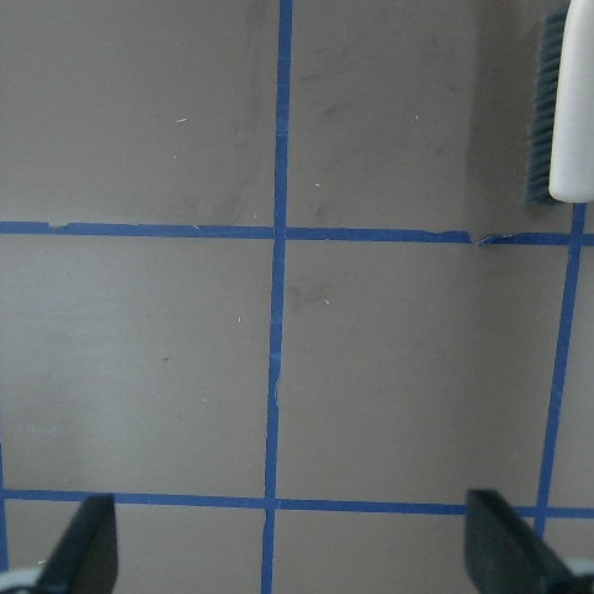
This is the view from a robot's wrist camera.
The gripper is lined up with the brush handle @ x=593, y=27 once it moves 21.6 centimetres right and 21.4 centimetres up.
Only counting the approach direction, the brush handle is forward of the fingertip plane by 24.3 centimetres.
